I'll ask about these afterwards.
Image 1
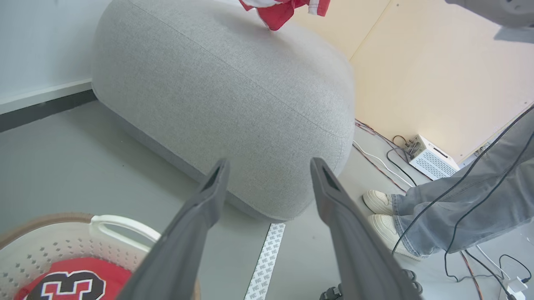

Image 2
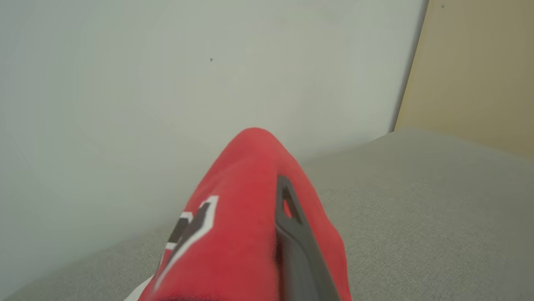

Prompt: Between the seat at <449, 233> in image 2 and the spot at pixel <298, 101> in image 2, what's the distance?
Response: 41.0 cm

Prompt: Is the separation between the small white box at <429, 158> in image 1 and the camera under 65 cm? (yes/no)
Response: no

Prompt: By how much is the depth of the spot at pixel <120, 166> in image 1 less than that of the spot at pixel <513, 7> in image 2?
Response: 20.7 cm

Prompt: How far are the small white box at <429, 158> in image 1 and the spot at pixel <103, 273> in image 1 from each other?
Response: 158.8 cm

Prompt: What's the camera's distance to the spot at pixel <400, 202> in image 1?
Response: 73.7 cm

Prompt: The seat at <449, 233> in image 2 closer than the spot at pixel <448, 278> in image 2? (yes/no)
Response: no

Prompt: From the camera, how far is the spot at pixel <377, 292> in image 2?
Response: 27.7 cm

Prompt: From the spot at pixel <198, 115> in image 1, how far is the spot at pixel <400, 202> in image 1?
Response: 76.9 cm

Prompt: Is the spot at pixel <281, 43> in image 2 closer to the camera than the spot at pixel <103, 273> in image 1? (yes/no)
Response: no

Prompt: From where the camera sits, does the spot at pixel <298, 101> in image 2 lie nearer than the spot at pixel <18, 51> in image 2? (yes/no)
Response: no

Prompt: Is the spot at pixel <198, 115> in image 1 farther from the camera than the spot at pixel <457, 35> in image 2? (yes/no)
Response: no

